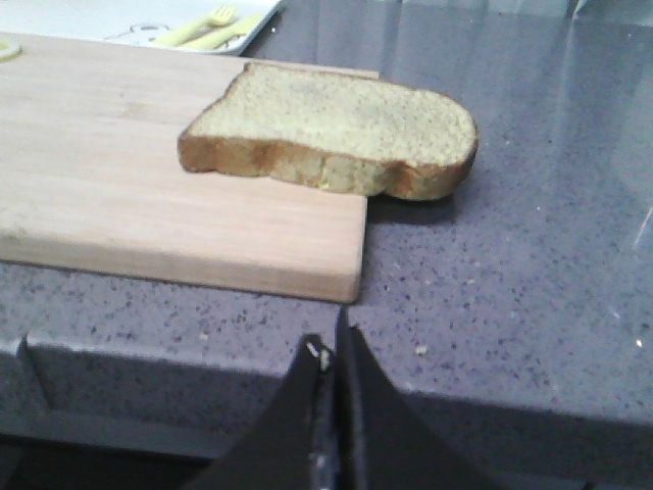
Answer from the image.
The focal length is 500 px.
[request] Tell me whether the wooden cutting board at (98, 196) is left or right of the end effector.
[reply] Left, I think.
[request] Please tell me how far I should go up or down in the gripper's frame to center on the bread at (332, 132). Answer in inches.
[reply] Move the gripper 1.2 inches up.
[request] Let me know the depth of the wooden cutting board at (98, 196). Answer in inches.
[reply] About 8.9 inches.
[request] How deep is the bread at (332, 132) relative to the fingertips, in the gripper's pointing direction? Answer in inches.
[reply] 6.3 inches forward.
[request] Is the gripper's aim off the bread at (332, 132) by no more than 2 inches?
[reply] Yes.
